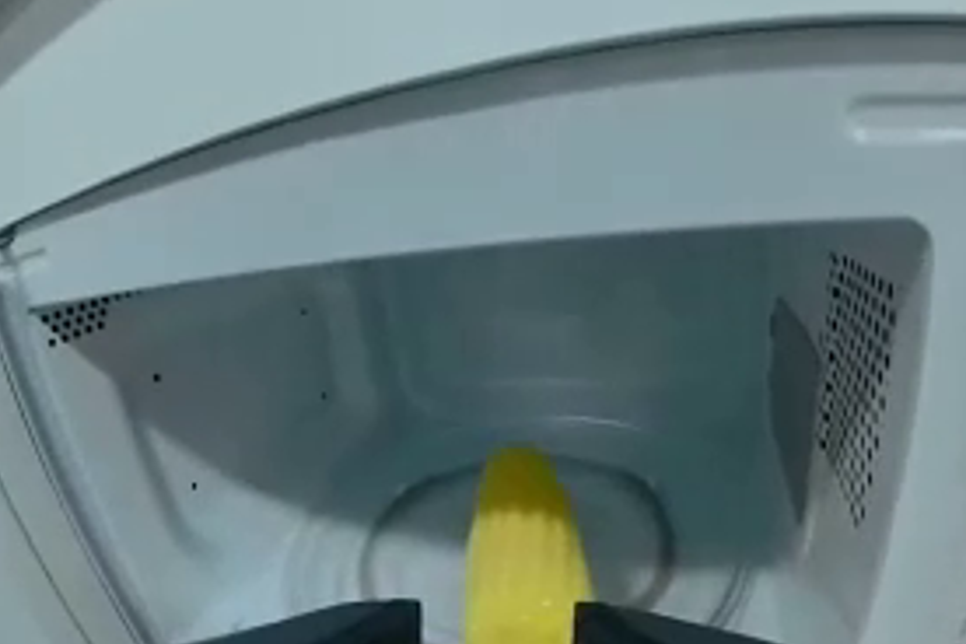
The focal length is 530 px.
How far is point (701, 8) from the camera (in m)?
0.073
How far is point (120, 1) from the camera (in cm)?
56.9
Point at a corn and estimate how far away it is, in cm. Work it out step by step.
Position in the image: (526, 572)
Opposite edges: (467, 572), (586, 572)
Size in pixels = 586 - 467 = 119 px
True size ≈ 4.8 cm
Depth = focal length · true size / size in pixels = 530 · 4.8 / 119 = 21.4 cm
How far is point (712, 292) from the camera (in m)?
0.333
